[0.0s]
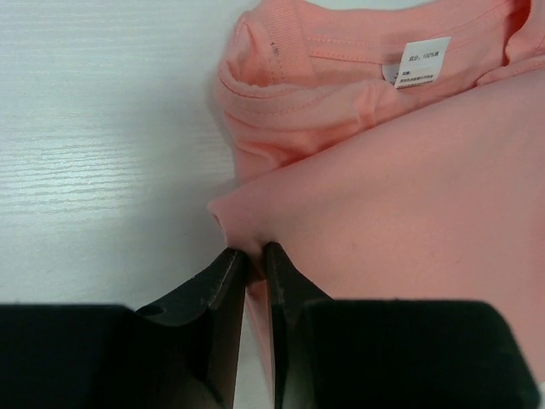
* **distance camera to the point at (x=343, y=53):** 17 cm
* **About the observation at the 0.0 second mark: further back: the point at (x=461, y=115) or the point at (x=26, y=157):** the point at (x=461, y=115)
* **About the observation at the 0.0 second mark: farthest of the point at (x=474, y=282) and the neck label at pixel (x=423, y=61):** the point at (x=474, y=282)
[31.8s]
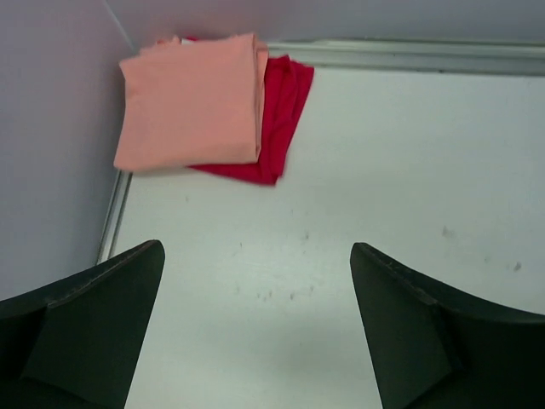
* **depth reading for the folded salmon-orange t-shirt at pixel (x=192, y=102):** 51 cm
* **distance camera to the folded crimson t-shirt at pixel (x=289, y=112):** 52 cm
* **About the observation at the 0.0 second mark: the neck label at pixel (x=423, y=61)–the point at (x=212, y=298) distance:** 15 cm
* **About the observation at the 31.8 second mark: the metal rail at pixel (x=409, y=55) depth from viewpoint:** 55 cm
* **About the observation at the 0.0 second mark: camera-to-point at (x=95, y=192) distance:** 15 cm
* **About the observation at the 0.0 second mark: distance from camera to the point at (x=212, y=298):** 8 cm
